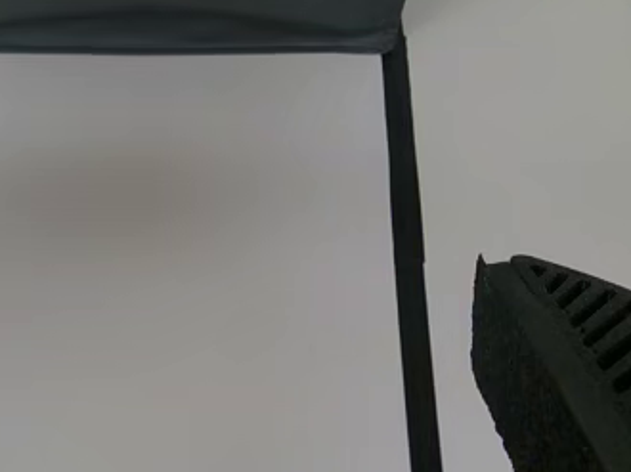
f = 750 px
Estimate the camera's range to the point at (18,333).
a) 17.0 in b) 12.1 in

a

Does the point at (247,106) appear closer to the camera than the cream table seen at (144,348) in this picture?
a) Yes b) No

b

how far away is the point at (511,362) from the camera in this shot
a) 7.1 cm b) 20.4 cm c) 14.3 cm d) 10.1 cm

d

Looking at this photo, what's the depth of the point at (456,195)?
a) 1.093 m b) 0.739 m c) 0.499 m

c

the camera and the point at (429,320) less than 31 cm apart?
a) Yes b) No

b

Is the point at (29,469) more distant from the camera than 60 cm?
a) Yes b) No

b

